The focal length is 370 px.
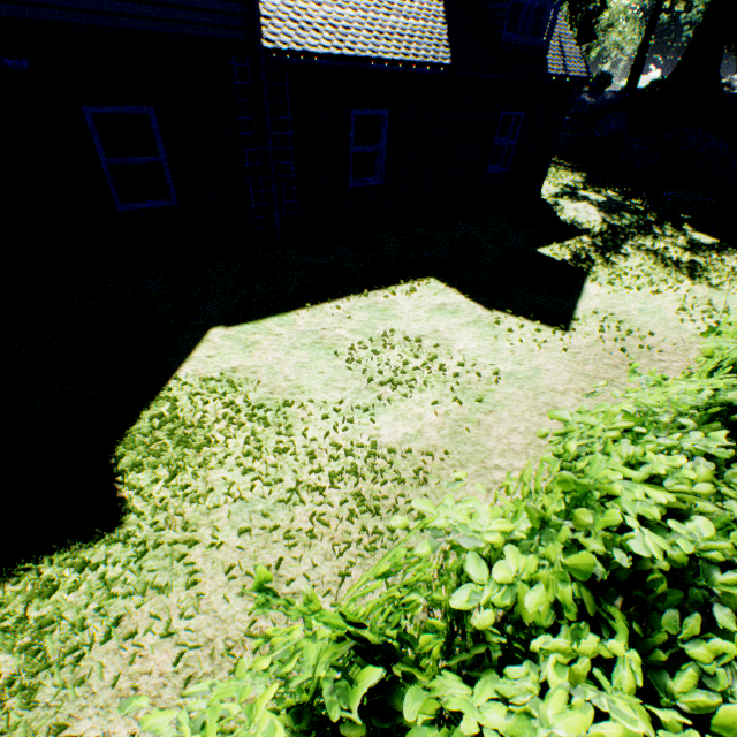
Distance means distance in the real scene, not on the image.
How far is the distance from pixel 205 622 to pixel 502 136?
1349 cm

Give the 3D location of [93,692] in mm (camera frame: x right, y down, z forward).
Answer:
(-1875, 2213, 2516)

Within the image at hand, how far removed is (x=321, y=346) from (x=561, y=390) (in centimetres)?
359

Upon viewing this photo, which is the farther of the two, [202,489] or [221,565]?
[202,489]

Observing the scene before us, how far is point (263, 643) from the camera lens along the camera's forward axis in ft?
6.22

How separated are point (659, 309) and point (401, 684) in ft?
27.9

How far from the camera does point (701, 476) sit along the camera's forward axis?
5.22 ft

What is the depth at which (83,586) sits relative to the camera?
300 cm

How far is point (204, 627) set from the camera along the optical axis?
2842 millimetres

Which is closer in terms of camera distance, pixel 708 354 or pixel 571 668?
pixel 571 668

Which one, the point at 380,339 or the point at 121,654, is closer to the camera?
the point at 121,654

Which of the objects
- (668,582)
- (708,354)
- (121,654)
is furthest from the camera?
(668,582)

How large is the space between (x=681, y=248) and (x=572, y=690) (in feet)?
42.4

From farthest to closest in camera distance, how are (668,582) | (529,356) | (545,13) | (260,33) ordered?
(545,13), (260,33), (529,356), (668,582)

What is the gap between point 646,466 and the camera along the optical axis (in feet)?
5.51

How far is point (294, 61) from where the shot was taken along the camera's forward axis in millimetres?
6699

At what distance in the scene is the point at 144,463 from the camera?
393 cm

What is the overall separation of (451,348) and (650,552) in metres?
4.76

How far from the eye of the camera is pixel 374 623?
1.53 metres

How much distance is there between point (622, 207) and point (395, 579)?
13.9m

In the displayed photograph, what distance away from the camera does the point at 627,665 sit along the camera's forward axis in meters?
1.06

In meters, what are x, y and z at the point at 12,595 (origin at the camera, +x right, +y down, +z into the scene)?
(-2.76, 1.76, 2.86)

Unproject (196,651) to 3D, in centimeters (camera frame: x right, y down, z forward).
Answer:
(-127, 209, 272)
